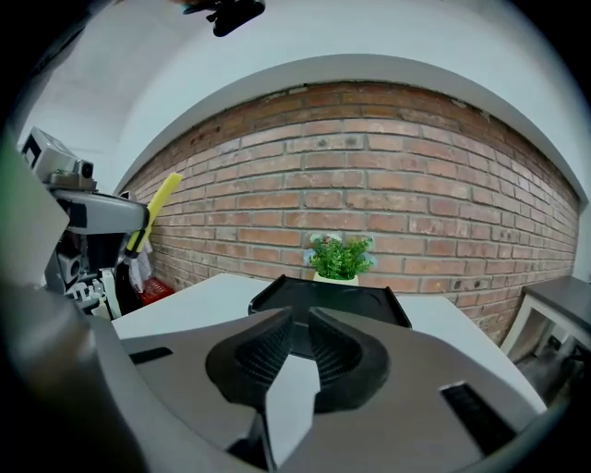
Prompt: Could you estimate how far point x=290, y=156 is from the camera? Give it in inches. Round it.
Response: About 16 in.

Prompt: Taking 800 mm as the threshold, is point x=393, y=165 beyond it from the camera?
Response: No.

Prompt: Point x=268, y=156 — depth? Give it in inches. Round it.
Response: About 17 in.

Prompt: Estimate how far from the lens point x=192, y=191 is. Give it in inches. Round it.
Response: About 23 in.

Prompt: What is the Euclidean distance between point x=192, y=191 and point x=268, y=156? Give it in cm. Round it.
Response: About 44 cm.

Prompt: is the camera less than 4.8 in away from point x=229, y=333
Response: Yes.

